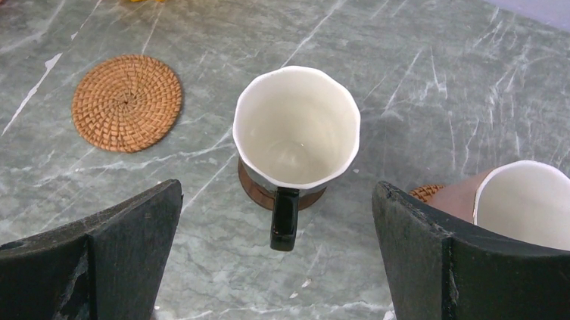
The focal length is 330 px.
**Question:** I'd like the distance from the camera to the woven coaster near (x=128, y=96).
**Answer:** approximately 32.9 centimetres

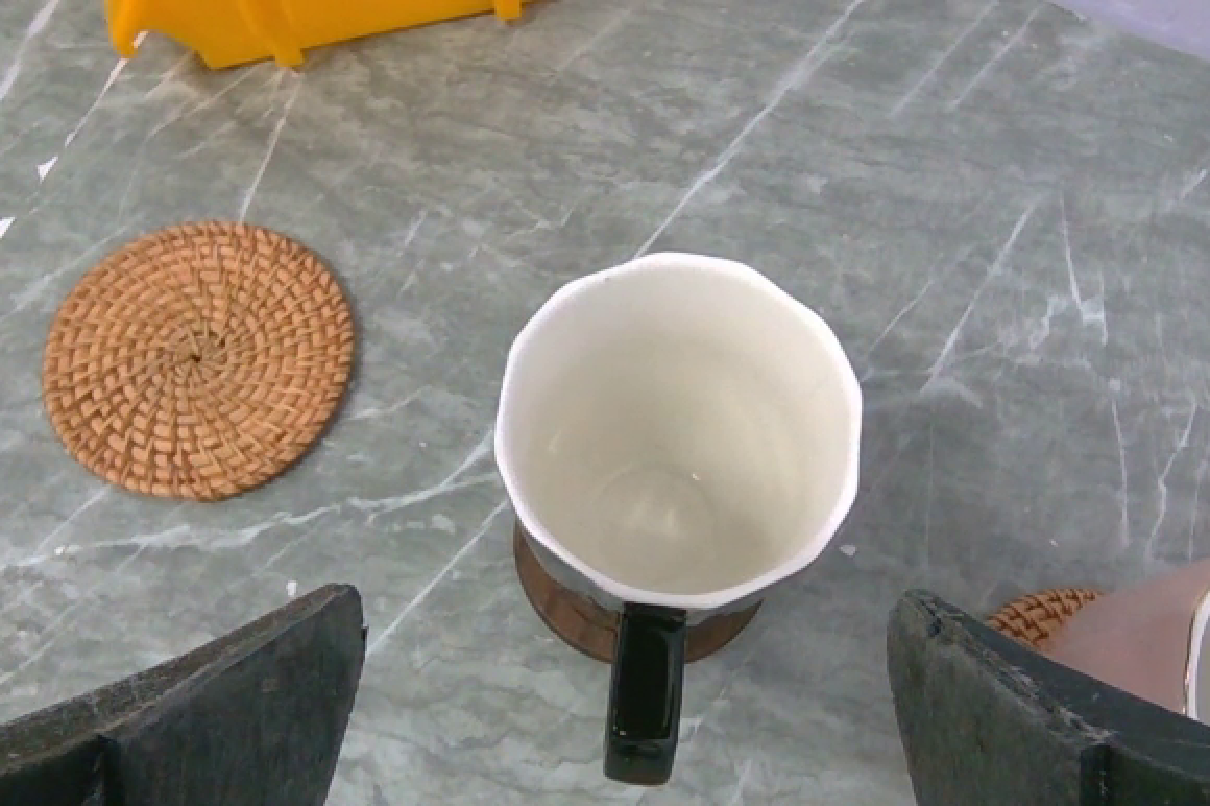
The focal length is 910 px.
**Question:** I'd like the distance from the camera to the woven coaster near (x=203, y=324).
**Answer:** approximately 32.2 centimetres

